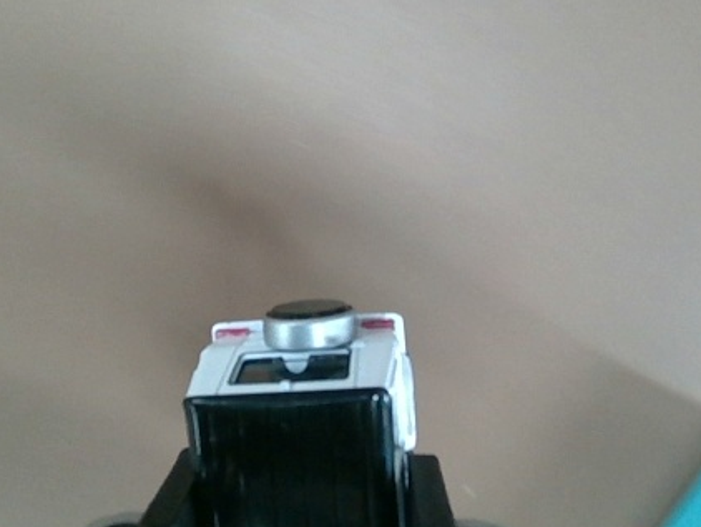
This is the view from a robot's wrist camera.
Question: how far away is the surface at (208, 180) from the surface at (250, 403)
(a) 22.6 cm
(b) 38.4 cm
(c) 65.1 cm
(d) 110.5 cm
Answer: (a) 22.6 cm

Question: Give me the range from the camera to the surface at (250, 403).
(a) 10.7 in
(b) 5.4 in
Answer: (b) 5.4 in

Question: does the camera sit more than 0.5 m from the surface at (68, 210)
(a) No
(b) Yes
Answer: (a) No

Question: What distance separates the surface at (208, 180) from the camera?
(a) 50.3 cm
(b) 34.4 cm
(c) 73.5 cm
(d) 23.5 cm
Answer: (b) 34.4 cm

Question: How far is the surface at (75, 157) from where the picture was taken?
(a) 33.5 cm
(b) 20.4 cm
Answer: (a) 33.5 cm

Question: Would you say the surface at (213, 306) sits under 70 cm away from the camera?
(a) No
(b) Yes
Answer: (b) Yes

